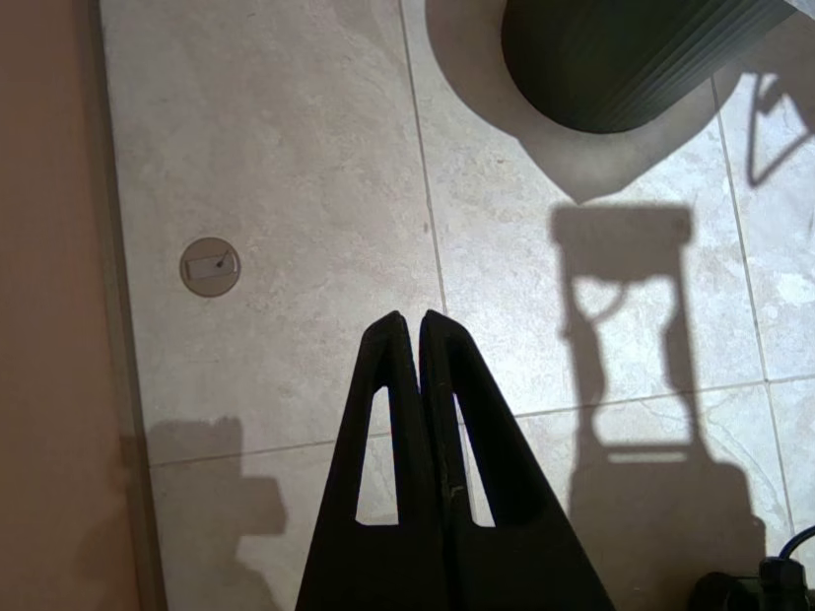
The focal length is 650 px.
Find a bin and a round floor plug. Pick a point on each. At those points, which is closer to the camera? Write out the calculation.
Bin: at (612, 68), depth ≈ 52.1 cm
Round floor plug: at (211, 267), depth ≈ 63.0 cm
Depths: 52.1 < 63.0
Closer to the camera: bin
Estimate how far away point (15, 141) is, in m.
0.439
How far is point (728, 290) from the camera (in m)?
0.634
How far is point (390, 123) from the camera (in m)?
0.643
